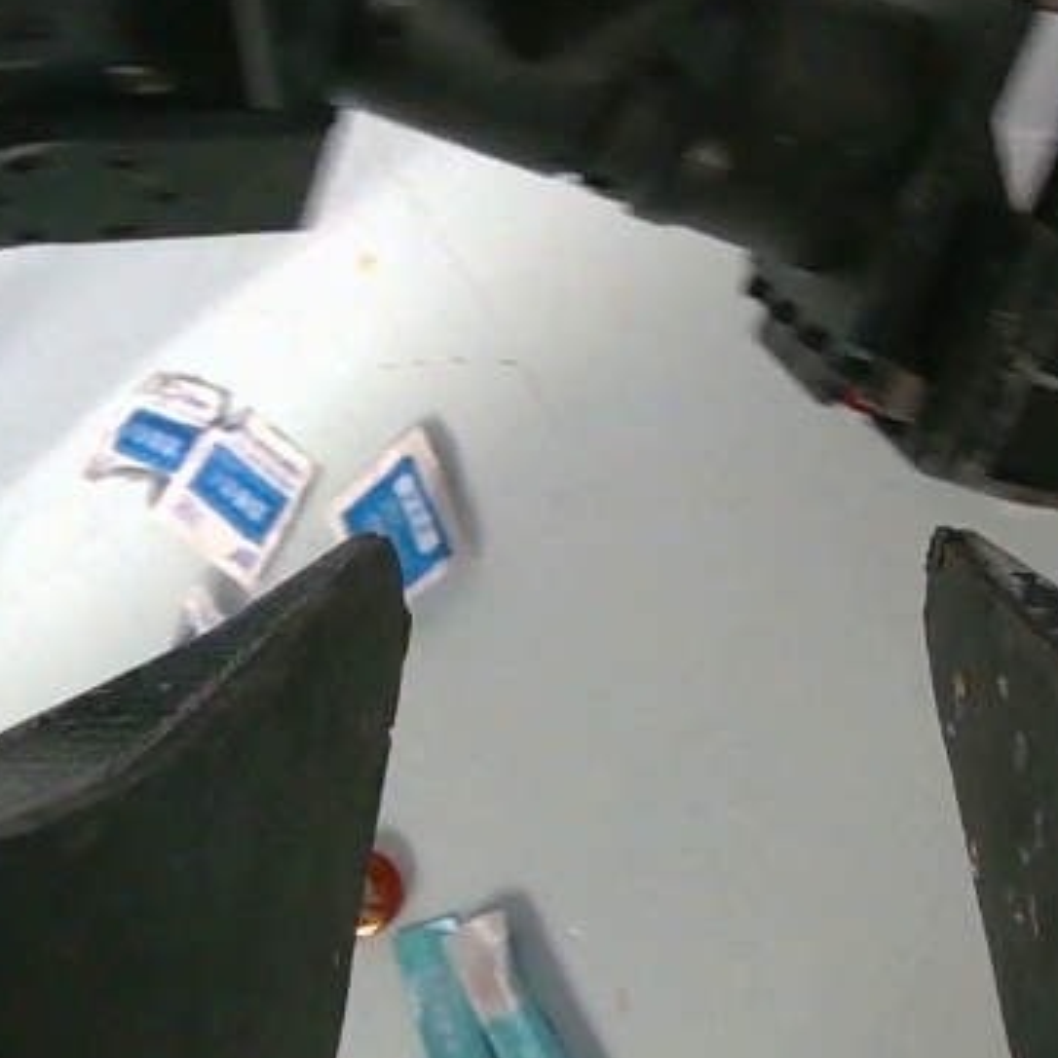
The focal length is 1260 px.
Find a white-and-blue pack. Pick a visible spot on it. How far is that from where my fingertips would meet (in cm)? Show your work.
Where the fingertips would meet: pixel (663, 554), depth ≈ 14.9 cm
White-and-blue pack: pixel (232, 498), depth ≈ 43.8 cm
Ahead = object depth - fingertip depth = 43.8 - 14.9 = 28.9 cm
Right of the fingertips ≈ -15.1 cm
Down from the fingertips ≈ 1.4 cm
Total distance = sqrt(ahead^2 + right^2 + down^2) = sqrt(28.9^2 + (-15.1)^2 + 1.4^2) = 32.6 cm
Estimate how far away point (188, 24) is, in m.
0.180
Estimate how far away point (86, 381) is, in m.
0.475
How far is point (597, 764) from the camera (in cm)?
37.4
